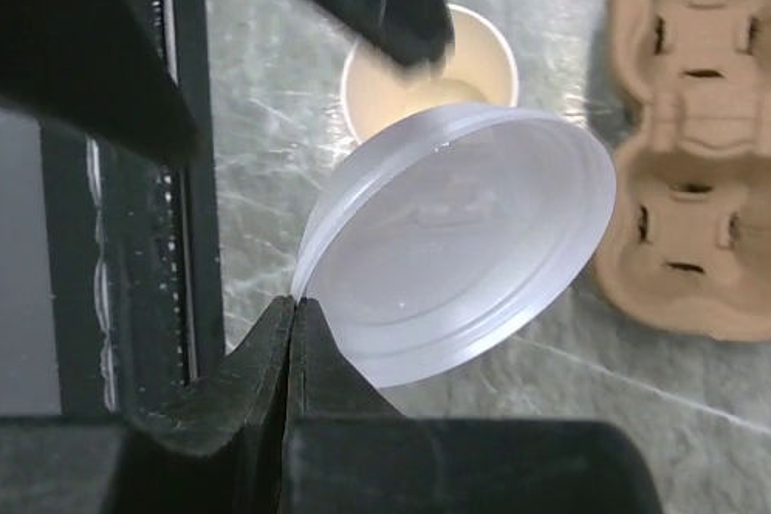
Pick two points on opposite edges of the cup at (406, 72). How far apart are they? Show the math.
Actual size ~ 8.5 cm
Endpoints: (340, 88), (509, 49)
Apparent size = sqrt((509 - 340)**2 + (88 - 49)**2) = 173 px
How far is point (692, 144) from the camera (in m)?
0.304
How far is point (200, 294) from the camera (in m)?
0.470
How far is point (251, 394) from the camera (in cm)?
8.8
